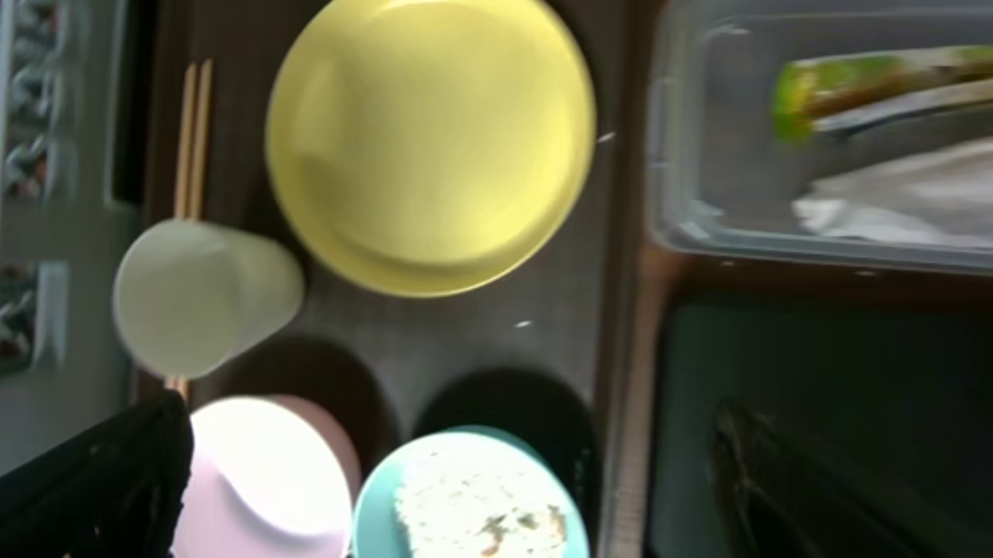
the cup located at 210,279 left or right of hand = left
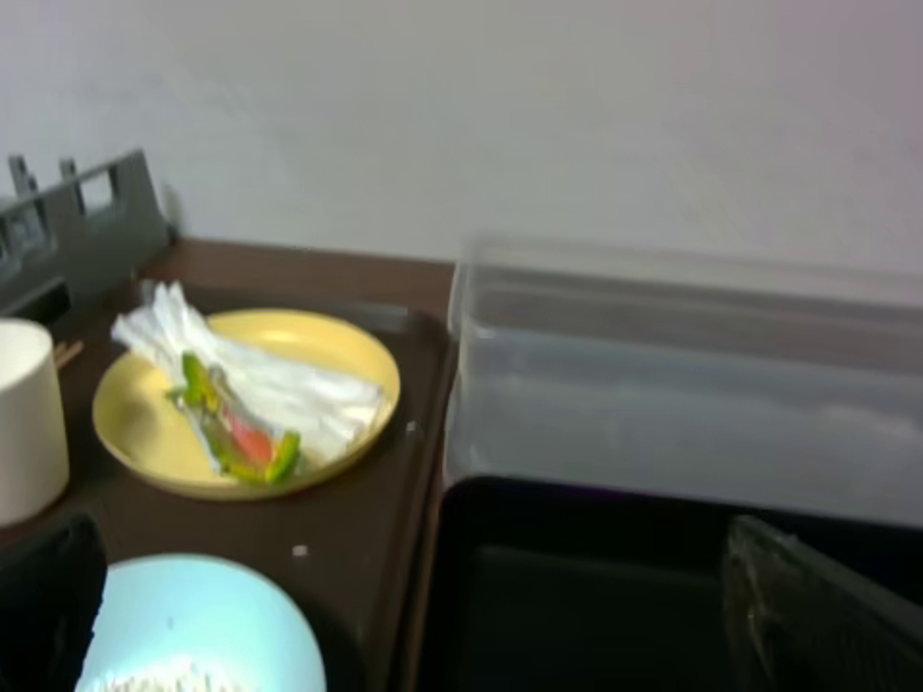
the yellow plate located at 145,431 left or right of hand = left
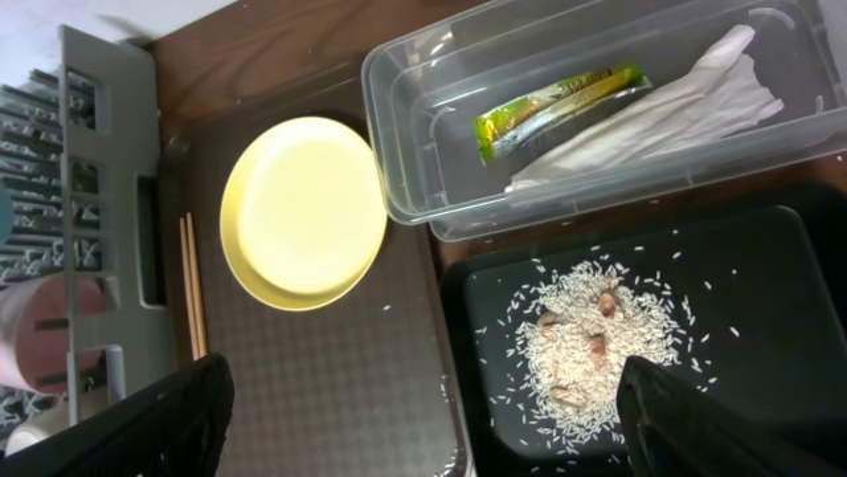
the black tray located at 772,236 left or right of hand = right
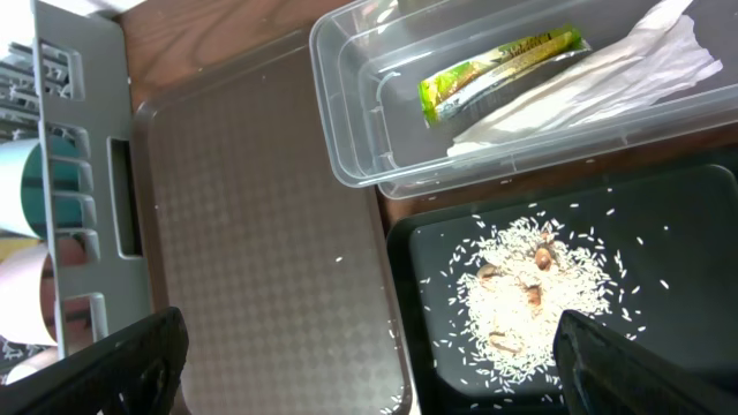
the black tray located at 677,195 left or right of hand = right
